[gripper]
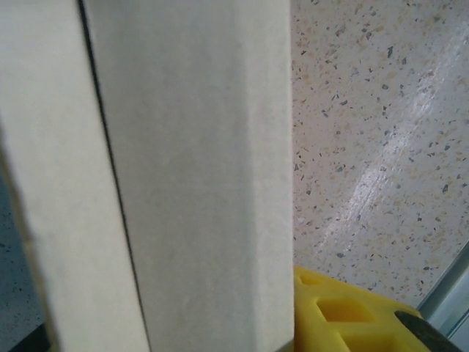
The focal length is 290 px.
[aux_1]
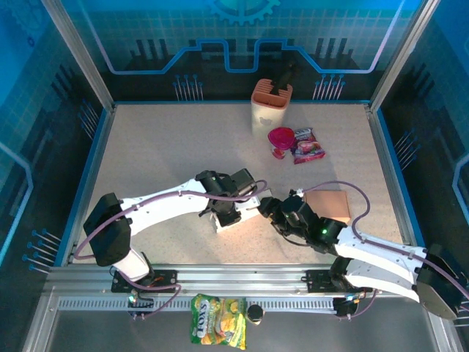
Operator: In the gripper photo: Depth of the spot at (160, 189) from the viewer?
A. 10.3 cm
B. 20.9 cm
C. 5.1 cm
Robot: C
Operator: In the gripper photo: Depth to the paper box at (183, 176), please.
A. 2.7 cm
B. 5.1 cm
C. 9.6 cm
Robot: B
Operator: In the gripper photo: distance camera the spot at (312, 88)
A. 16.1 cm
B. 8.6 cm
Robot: A
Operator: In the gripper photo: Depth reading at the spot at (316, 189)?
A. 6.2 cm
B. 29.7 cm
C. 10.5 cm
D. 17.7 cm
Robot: D
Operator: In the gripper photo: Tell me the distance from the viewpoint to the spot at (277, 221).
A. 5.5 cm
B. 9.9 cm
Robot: A
